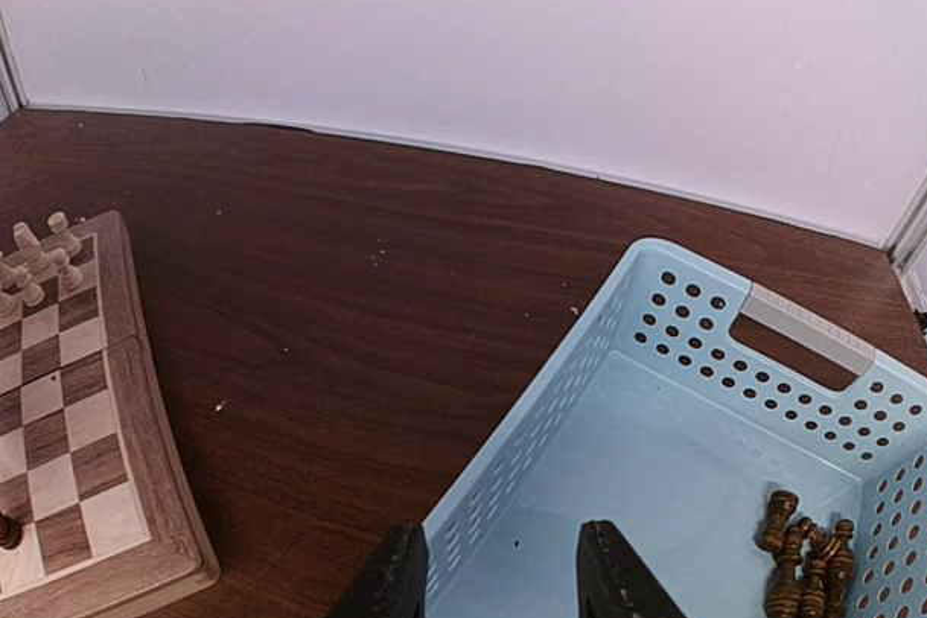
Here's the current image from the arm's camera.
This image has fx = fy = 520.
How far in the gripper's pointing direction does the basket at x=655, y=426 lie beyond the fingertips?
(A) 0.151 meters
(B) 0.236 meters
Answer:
(A)
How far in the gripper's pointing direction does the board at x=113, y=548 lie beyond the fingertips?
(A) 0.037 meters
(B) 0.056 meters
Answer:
(A)
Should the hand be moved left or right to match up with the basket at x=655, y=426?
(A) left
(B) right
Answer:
(B)
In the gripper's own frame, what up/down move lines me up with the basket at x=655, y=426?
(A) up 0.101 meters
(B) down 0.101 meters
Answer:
(B)
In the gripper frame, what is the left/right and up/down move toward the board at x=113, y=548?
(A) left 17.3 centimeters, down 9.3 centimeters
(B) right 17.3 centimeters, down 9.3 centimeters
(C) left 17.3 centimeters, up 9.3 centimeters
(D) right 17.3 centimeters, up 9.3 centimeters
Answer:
(A)
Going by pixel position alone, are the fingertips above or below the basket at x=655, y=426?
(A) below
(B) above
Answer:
(A)
